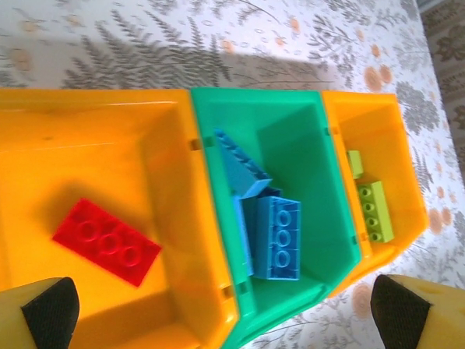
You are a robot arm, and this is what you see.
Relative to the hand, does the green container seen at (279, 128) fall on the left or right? right
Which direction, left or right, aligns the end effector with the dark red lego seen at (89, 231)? left
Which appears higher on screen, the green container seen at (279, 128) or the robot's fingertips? the green container seen at (279, 128)
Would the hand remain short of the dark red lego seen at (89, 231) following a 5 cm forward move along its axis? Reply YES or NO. YES
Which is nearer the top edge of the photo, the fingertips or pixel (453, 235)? pixel (453, 235)
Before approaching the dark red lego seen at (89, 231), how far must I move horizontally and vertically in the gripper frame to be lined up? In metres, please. 0.085 m to the left, 0.043 m down
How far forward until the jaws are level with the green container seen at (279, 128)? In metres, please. 0.203 m
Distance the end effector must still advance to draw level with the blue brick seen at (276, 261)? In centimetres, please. 11.4 cm
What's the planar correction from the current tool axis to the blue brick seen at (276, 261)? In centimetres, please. 4.3 cm to the right, 8.7 cm down
